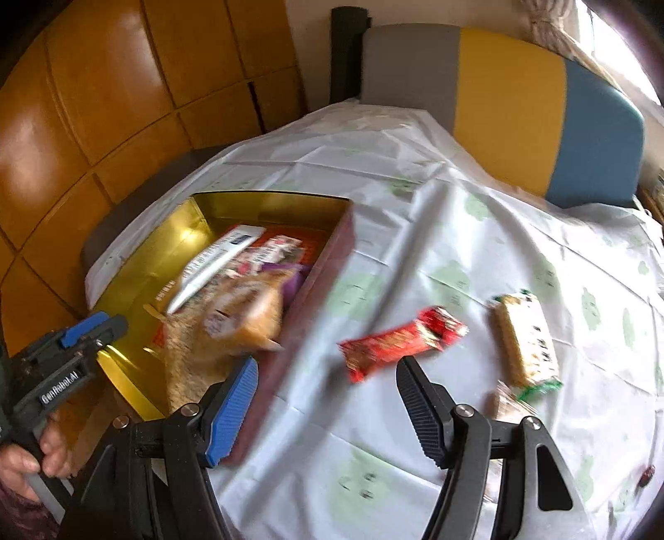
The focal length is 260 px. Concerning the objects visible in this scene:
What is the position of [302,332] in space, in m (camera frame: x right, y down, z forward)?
(-0.019, 0.035, 0.210)

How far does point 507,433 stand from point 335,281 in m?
0.203

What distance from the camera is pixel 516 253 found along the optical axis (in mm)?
242

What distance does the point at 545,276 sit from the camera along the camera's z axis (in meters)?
0.213

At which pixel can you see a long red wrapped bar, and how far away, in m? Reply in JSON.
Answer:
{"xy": [400, 342], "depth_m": 0.188}

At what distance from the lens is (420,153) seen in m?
0.427

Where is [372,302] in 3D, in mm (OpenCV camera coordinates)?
(43, 11, 239)

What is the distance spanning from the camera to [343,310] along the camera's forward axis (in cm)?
23.4

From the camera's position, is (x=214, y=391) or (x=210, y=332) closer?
(x=214, y=391)

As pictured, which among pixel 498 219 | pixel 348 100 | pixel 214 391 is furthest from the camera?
pixel 348 100

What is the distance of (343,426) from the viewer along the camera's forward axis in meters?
0.171

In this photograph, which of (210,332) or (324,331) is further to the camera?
(324,331)

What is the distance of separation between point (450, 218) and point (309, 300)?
19.8cm

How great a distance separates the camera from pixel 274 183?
1.317 ft

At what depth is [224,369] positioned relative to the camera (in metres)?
0.179

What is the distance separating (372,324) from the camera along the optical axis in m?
0.225

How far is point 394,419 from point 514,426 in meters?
0.117

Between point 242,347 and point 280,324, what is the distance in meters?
0.032
